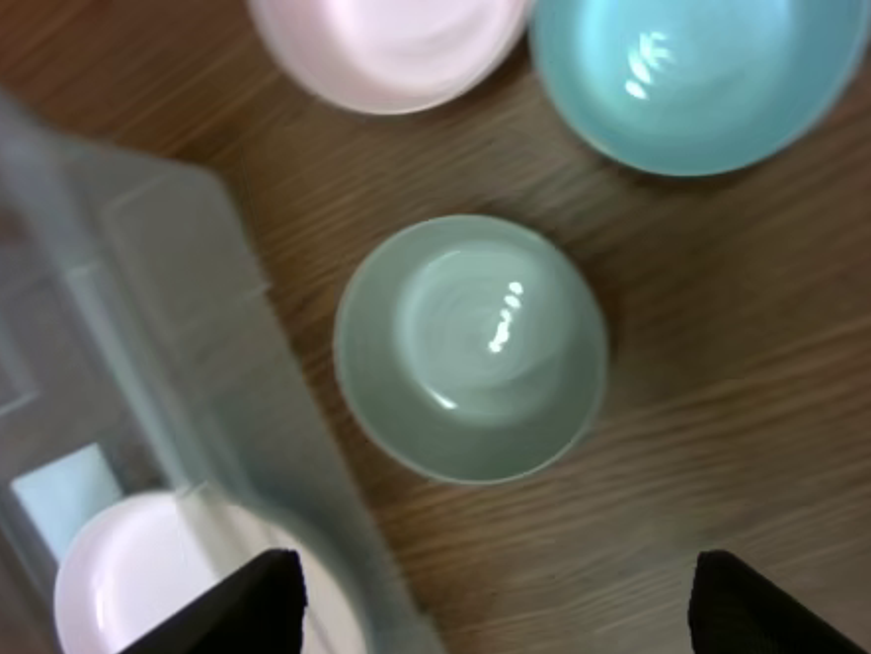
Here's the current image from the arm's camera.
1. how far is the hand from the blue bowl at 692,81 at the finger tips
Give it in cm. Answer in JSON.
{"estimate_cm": 25.8}
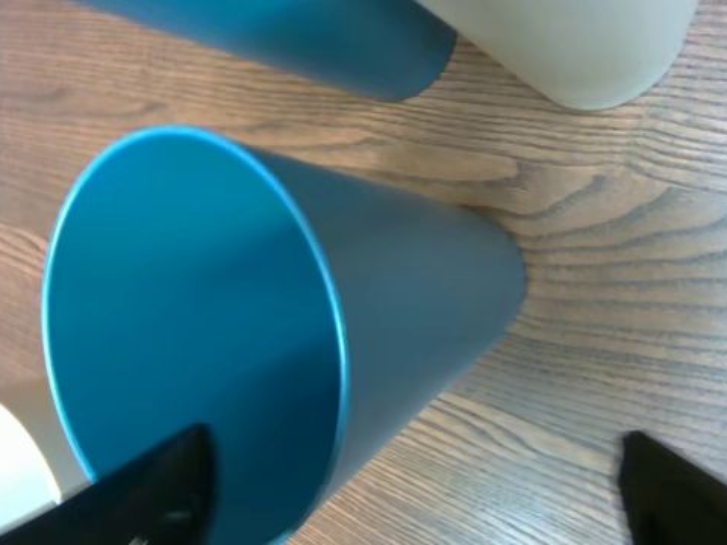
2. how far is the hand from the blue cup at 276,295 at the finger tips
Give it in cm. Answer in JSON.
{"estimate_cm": 10.5}
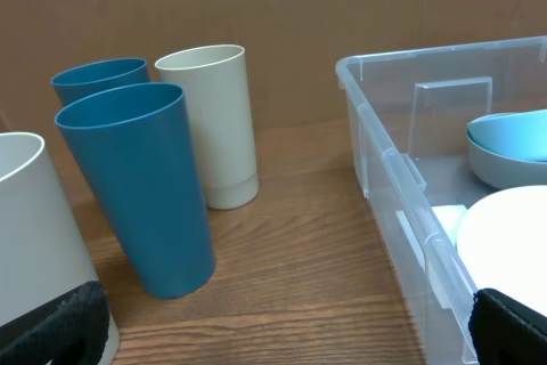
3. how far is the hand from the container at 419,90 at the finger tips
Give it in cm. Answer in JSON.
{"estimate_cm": 39.3}
